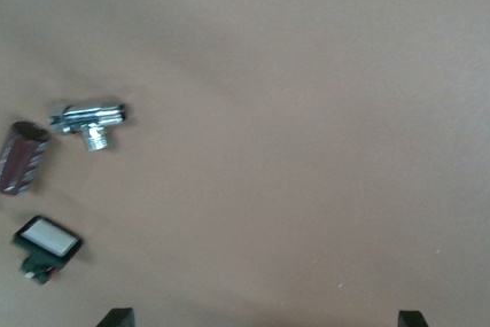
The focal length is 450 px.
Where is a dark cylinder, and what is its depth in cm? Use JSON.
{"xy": [26, 141], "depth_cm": 36.5}
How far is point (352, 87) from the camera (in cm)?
35.6
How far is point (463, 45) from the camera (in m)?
0.339
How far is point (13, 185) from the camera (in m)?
0.380
